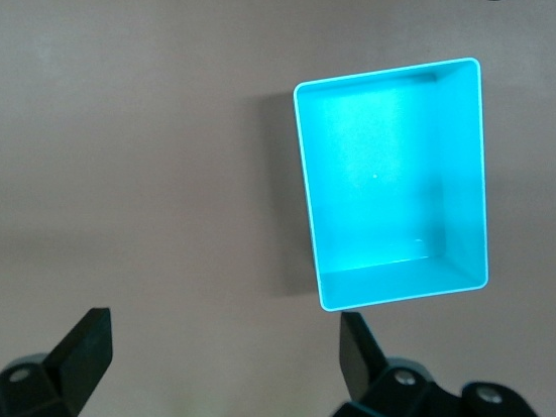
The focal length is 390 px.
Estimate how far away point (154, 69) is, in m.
0.591
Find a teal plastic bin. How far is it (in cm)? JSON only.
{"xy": [464, 177], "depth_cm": 55.0}
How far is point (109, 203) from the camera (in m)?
0.627
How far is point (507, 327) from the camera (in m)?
0.672
